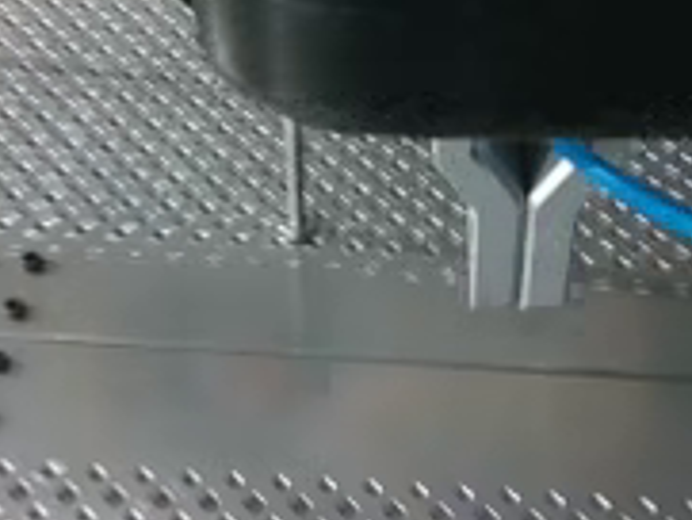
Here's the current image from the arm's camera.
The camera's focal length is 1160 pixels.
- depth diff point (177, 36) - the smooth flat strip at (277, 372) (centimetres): 16
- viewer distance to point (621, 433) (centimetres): 53
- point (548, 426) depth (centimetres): 53
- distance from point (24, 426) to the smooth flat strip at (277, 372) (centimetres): 11
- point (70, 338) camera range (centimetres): 56
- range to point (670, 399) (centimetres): 54
